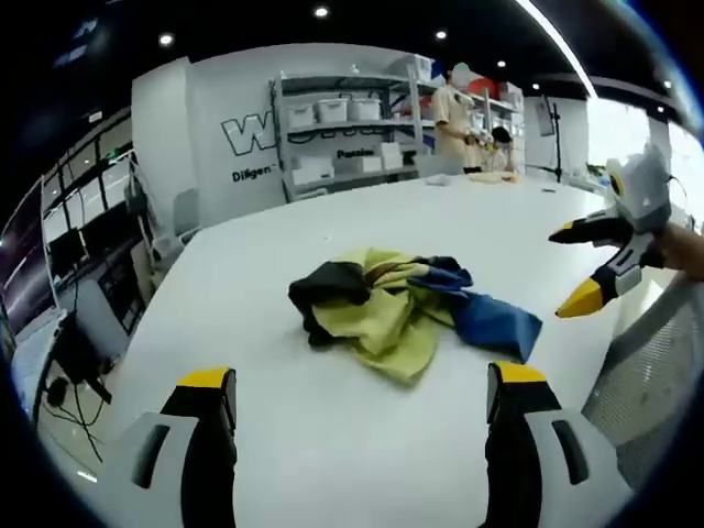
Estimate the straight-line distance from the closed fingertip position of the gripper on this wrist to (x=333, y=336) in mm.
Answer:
154

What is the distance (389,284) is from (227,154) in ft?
8.519

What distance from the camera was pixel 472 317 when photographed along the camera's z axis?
24.9cm

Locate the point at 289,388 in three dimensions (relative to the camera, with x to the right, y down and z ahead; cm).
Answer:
(-6.7, 12.5, 20.3)

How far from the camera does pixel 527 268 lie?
395 mm

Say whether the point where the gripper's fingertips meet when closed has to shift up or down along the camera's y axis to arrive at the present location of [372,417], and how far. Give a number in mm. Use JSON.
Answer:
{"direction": "down", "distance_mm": 85}

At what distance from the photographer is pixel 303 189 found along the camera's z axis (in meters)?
2.032

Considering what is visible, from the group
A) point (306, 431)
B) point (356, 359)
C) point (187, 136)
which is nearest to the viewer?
point (306, 431)

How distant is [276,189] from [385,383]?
104.34 inches

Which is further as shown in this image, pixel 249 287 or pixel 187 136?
pixel 187 136

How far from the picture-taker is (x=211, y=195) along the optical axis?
2.127 metres

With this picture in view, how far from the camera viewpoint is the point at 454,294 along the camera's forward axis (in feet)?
0.888

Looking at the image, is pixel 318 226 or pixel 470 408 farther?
pixel 318 226

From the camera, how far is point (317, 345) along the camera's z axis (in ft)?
0.850

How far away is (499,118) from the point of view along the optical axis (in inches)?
117.31

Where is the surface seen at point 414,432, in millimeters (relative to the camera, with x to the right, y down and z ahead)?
(48, 143, 156)

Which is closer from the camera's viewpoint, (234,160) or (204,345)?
(204,345)

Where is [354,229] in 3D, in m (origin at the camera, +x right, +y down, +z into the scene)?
(-0.007, -0.096, 0.645)

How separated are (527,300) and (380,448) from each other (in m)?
0.316

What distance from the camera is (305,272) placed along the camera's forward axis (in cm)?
42.7

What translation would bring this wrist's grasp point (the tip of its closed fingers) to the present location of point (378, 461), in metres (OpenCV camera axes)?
(0.020, 0.105, 0.010)

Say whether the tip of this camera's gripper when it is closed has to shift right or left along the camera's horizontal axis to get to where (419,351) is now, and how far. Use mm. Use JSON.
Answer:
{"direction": "right", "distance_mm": 71}

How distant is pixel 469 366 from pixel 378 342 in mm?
104

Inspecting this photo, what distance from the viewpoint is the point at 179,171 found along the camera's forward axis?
1673mm

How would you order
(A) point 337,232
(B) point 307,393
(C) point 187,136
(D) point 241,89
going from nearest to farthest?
(B) point 307,393 → (A) point 337,232 → (C) point 187,136 → (D) point 241,89

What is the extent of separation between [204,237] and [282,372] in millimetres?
696

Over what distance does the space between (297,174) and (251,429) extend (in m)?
2.200
